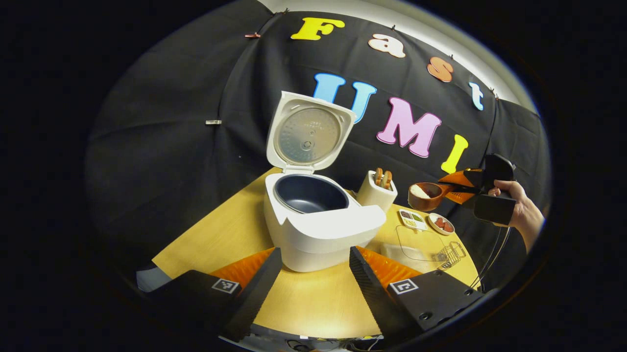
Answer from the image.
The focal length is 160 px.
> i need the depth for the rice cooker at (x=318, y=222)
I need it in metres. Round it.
0.25
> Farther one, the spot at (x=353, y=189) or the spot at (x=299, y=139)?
spot at (x=353, y=189)
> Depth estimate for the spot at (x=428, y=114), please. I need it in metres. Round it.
0.63
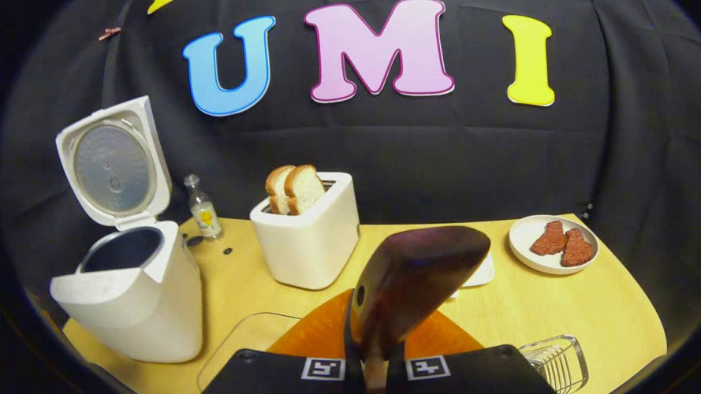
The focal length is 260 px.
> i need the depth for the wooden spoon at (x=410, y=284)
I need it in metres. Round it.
0.06
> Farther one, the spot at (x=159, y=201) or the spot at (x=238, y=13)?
spot at (x=238, y=13)
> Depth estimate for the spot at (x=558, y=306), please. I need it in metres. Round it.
0.25
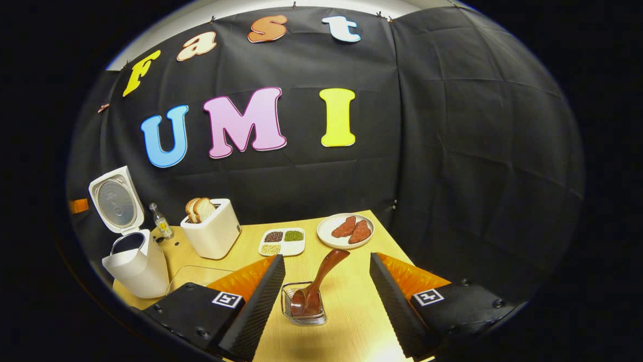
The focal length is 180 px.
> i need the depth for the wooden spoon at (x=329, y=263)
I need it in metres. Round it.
0.27
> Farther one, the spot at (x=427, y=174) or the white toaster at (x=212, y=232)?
spot at (x=427, y=174)
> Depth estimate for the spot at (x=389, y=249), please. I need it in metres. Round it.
0.46
